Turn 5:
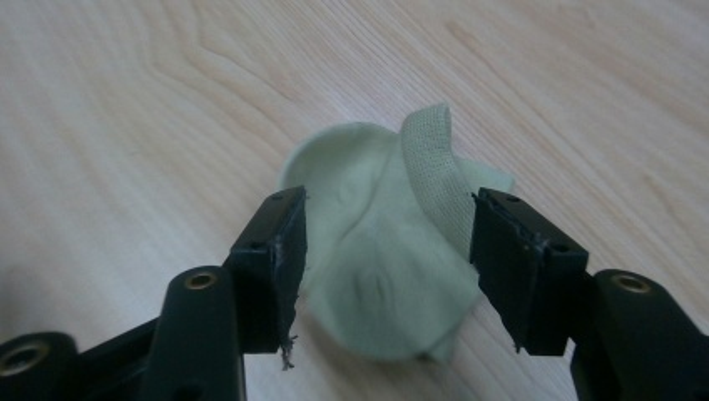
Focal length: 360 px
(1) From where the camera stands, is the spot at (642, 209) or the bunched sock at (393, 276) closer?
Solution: the bunched sock at (393, 276)
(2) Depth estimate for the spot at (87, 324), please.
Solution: 13.3cm
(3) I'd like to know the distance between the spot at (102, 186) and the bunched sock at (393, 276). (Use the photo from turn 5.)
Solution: 12.9cm
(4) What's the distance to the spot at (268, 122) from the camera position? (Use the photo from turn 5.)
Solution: 16.5cm
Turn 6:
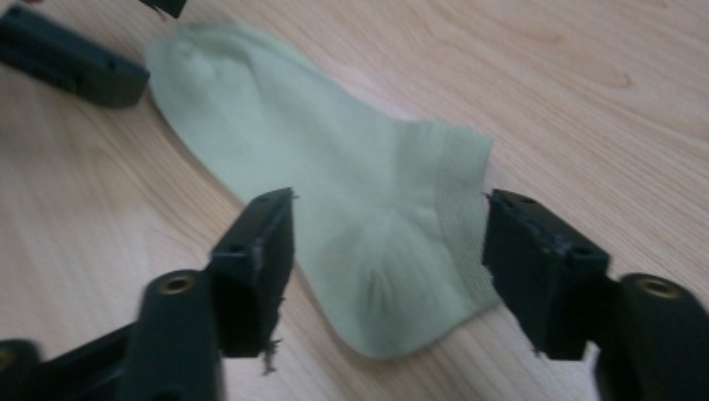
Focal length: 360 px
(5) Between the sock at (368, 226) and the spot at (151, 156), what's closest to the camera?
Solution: the sock at (368, 226)
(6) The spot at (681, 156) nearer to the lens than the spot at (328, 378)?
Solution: no
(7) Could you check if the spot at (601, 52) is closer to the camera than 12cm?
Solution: no
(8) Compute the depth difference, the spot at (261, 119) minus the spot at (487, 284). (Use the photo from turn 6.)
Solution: 4.0cm
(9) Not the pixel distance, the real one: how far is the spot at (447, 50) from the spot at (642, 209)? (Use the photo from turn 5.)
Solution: 11.2cm
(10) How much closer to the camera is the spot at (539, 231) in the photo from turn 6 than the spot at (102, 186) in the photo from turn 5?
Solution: 7.6cm
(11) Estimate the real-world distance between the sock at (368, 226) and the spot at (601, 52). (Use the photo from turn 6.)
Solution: 15.8cm
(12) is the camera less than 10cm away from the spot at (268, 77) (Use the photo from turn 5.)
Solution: no
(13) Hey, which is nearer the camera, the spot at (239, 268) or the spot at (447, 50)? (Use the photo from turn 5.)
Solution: the spot at (239, 268)
